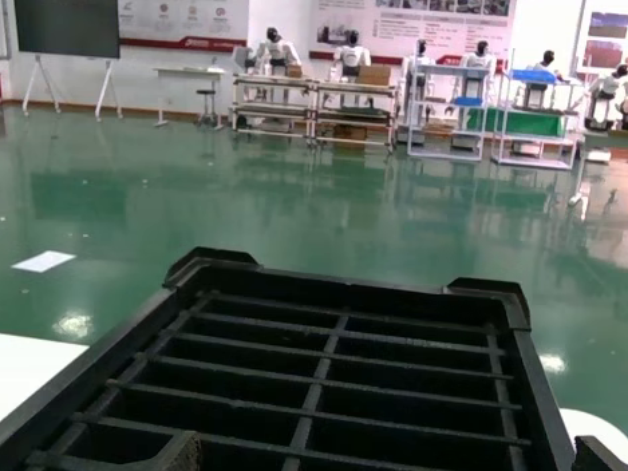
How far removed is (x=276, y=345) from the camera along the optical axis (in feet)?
1.493

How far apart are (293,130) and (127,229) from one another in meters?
3.445

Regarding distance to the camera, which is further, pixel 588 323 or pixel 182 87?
pixel 182 87

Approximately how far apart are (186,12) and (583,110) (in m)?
4.778

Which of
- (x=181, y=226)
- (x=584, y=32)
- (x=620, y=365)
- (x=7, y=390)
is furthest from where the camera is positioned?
(x=584, y=32)

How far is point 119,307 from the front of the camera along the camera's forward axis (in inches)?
92.40

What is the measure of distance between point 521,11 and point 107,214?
508.2 cm

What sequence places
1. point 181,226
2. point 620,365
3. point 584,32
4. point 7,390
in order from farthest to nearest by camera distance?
point 584,32 → point 181,226 → point 620,365 → point 7,390

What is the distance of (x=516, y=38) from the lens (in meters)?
5.961

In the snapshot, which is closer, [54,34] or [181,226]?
[181,226]

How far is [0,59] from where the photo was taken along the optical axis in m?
6.813

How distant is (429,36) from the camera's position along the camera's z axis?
6.146 meters

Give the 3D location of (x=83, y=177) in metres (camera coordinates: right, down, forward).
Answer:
(-1.824, -0.465, 4.289)

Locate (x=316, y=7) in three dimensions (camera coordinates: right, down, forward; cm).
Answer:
(3.4, -274.8, 624.6)

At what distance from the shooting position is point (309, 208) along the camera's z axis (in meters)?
3.861

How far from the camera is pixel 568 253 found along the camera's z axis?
3.262 m

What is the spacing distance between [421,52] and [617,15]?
2.258 meters

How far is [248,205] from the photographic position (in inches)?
151.44

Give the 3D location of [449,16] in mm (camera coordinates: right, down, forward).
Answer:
(1601, -2597, 6039)

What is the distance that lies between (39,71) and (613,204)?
22.391 feet

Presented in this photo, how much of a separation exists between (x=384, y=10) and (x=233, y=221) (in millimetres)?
3962

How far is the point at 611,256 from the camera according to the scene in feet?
10.655

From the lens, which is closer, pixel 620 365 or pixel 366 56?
pixel 620 365
